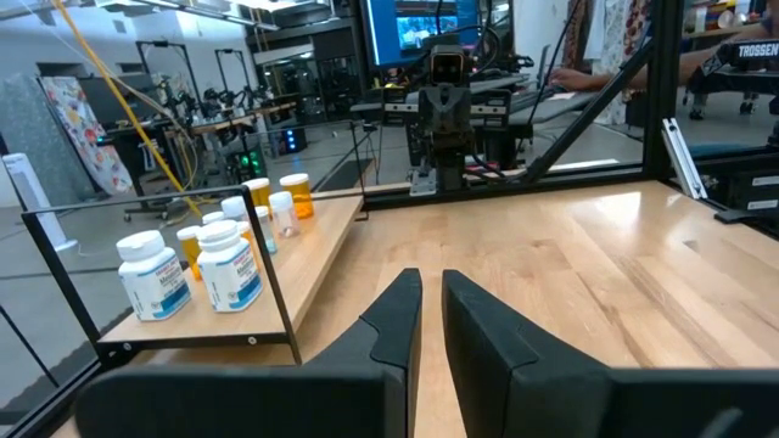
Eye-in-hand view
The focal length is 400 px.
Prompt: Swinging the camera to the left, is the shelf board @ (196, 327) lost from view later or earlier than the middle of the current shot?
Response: later

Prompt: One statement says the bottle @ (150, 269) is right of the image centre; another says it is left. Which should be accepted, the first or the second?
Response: the second

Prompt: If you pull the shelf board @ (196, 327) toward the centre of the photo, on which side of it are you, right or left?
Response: right

